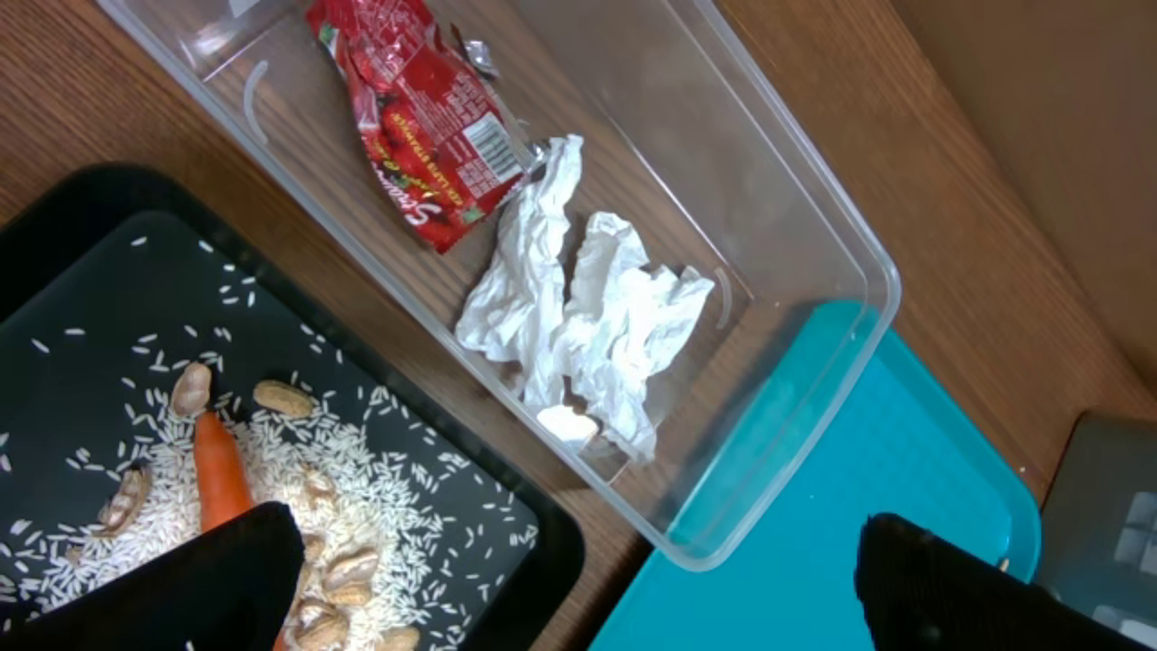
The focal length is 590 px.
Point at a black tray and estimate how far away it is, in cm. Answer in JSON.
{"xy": [114, 205], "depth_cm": 24.8}
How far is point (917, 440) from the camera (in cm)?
43.5
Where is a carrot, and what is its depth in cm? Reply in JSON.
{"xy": [223, 489], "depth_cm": 24.4}
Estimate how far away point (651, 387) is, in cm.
35.1
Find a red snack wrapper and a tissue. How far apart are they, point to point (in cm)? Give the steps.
Red snack wrapper: at (447, 156), depth ≈ 28.0 cm
Tissue: at (512, 315), depth ≈ 29.7 cm
Gap in the image plane ≈ 8.1 cm
Depth gap = 29.7 - 28.0 = 1.7 cm
Straight-line distance = √(gap in the image plane² + depth gap²) = √(8.1² + 1.7²) = 8.3 cm
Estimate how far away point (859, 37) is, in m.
0.428
